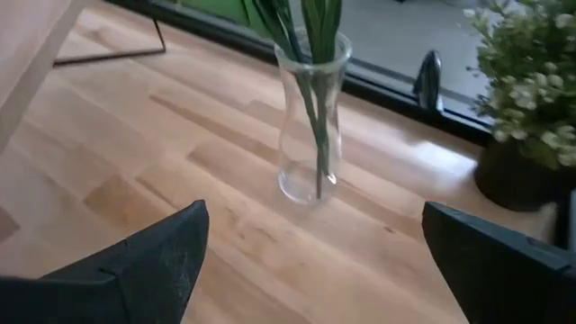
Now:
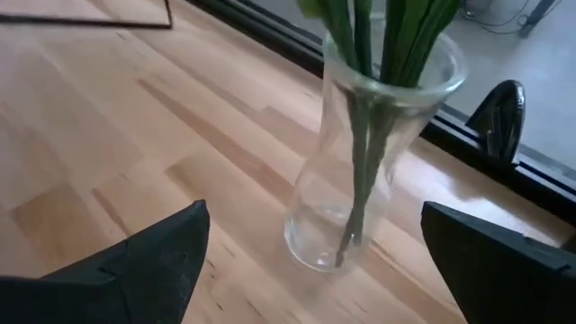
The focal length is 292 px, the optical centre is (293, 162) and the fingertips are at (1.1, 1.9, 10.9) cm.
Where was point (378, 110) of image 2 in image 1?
[314, 80]
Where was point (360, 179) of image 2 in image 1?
[317, 134]
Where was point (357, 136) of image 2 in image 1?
[307, 102]
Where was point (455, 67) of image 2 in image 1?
[345, 44]
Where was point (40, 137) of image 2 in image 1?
[88, 148]
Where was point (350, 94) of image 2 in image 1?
[296, 74]
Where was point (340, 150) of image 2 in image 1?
[301, 117]
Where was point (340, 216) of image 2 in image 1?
[314, 163]
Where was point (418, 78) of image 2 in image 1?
[333, 55]
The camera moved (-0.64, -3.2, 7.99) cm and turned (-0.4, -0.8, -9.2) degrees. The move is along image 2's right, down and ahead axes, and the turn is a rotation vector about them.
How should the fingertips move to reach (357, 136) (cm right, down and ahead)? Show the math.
Same point in image 1: (307, 102)
Lens distortion: small
Without the rotation = (307, 102) rotated by (0.4, 0.8, 9.2) degrees = (321, 103)
Shift in x = 321 − 357 = -36 px
Pixels from centre = 321 − 293 = 28 px
Depth = (focal length × move right − pixels from centre × move ahead) ÷ shift = (292 × (-0.64) − 28 × 7.99) ÷ (-36) = (-186.88 − 223.72) ÷ (-36) = -410.6 ÷ (-36) = 11.4 cm
Right of the camera = (x − centre x) × depth ÷ focal length = (357 − 293) × 11.4 ÷ 292 = 2.5 cm
Down from the camera = (y − centre y) × depth ÷ focal length = (136 − 162) × 11.4 ÷ 292 = -1.0 cm
Offset = (right, down, depth) − fingertips = (2.5, -1.0, 11.4) − (1.1, 1.9, 10.9) = (1.4, -2.9, 0.5) cm
Would closing now pinch that exact spot? no
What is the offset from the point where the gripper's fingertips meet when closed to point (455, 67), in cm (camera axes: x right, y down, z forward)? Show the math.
Same point in image 1: (345, 44)
Lens distortion: small
Without the rotation = (345, 44) rotated by (0.4, 0.8, 9.2) degrees = (368, 51)
Shift in x = 368 − 455 = -87 px
Pixels from centre = 368 − 293 = 75 px
Depth = (focal length × move right − pixels from centre × move ahead) ÷ shift = (292 × (-0.64) − 75 × 7.99) ÷ (-87) = (-186.88 − 599.25) ÷ (-87) = -786.13 ÷ (-87) = 9.0 cm
Right of the camera = (x − centre x) × depth ÷ focal length = (455 − 293) × 9.0 ÷ 292 = 5.0 cm
Down from the camera = (y − centre y) × depth ÷ focal length = (67 − 162) × 9.0 ÷ 292 = -2.9 cm
Offset = (right, down, depth) − fingertips = (5.0, -2.9, 9.0) − (1.1, 1.9, 10.9) = (3.9, -4.8, -1.9) cm
Would closing now pinch that exact spot? no
